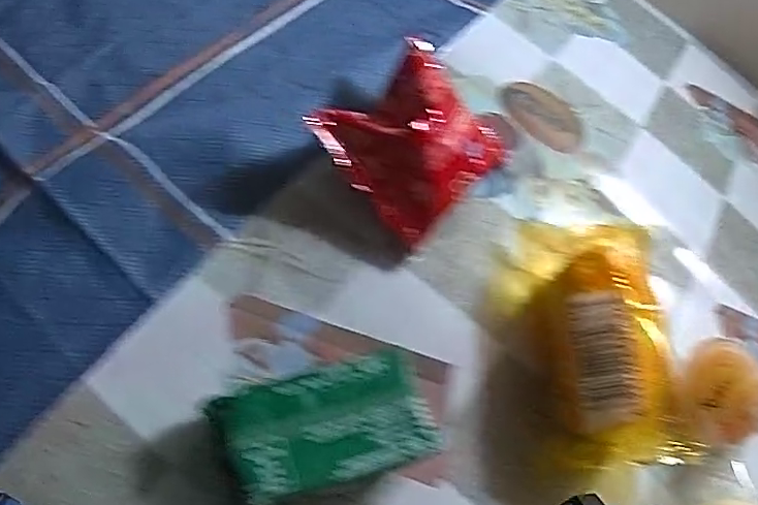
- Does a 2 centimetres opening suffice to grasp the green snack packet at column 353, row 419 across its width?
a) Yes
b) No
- b
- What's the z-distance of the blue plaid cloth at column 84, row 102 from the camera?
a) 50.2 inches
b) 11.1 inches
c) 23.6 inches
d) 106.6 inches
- b
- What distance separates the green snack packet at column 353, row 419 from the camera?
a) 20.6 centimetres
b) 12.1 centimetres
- a
